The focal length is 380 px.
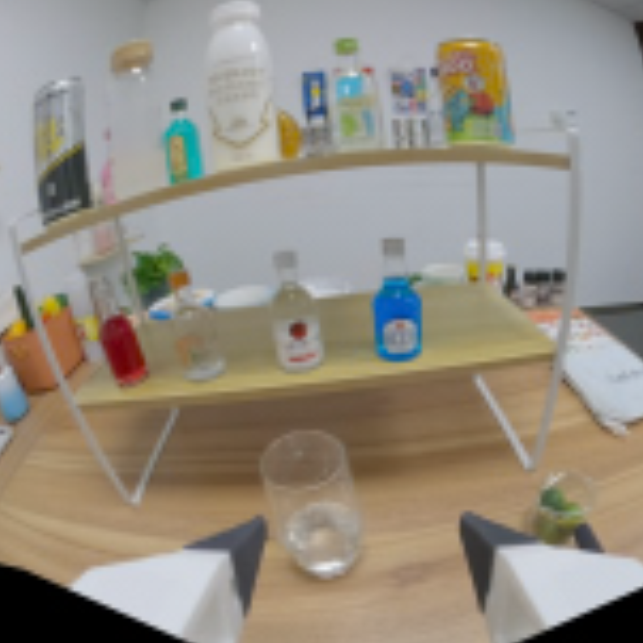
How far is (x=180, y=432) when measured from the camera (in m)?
0.505

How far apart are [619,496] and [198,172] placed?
572 mm

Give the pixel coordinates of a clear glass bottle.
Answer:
[300, 330]

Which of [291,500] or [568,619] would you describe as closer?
[568,619]

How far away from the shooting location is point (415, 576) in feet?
0.860

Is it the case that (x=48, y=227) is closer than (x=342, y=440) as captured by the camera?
Yes

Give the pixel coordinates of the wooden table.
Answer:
[419,598]

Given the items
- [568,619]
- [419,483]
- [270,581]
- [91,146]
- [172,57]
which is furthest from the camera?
[172,57]

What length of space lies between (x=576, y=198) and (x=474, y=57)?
0.132 m

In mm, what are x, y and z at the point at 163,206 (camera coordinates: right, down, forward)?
(-951, -694, 2017)

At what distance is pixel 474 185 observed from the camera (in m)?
1.928

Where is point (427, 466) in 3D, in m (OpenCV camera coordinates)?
(0.119, 0.164, 0.388)

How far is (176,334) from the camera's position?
30.2cm

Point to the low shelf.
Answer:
[334,376]

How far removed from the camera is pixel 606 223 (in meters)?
1.950

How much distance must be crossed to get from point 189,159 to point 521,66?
90.13 inches

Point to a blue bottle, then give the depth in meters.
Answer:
[398,317], 0.288 meters

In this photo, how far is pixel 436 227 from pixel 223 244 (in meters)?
1.242

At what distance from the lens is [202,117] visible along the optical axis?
180.3 cm

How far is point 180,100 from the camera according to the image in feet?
1.067

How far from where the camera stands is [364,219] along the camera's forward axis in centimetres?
203.8
